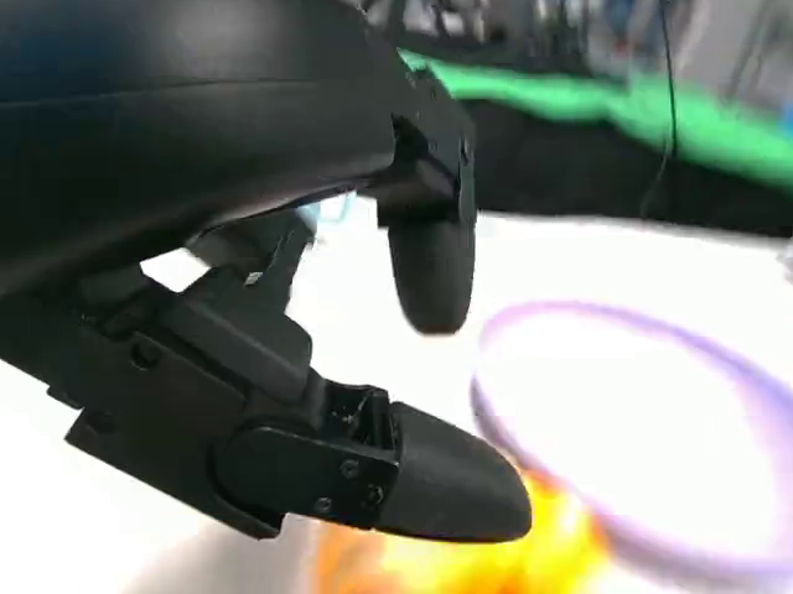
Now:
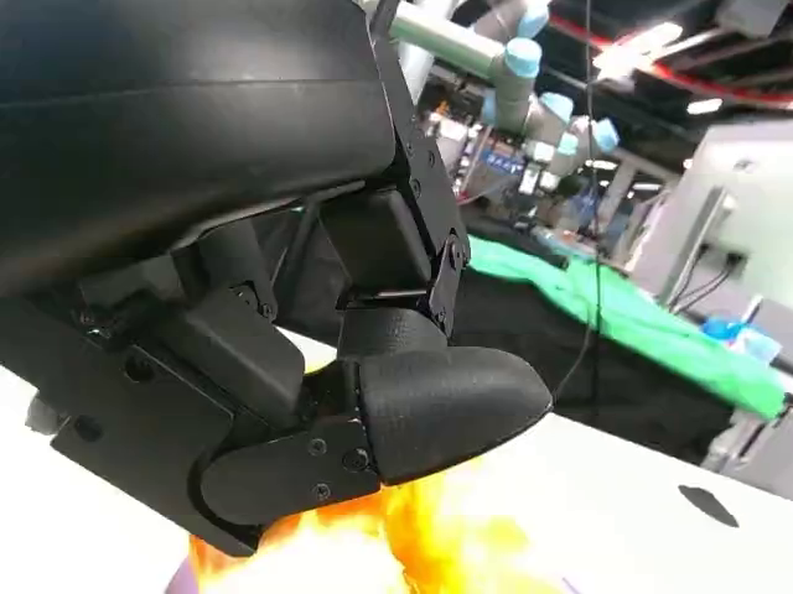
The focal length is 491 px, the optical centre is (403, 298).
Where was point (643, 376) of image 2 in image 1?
[722, 185]
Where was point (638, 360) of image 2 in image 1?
[717, 171]
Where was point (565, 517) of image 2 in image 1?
[685, 309]
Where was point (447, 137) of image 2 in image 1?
out of view
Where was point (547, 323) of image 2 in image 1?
[623, 153]
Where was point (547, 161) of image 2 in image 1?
out of view
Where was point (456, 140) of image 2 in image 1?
out of view
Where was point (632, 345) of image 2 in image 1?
[710, 157]
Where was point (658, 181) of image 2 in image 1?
out of view
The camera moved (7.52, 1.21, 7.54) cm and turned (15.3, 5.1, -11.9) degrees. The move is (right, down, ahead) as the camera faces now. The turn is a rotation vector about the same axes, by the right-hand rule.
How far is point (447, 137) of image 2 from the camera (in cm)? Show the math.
In image 1: out of view, so can't triangulate
Depth by eye ≈ 336.4 cm
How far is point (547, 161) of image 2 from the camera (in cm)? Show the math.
In image 1: out of view, so can't triangulate
Depth by eye ≈ 113.2 cm
